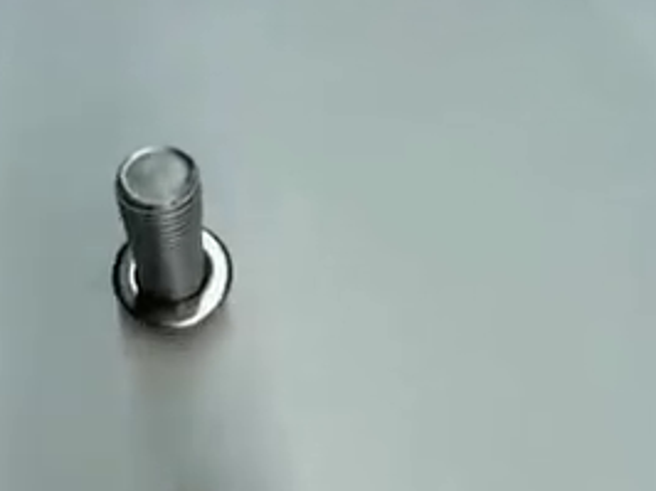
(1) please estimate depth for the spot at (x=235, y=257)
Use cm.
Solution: 18.1
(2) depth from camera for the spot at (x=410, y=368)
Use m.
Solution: 0.175
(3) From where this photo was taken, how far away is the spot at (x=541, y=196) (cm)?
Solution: 23.1
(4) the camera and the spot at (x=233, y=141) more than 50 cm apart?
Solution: No
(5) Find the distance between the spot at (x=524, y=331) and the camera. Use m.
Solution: 0.193
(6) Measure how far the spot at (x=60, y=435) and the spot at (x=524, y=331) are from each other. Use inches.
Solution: 6.8
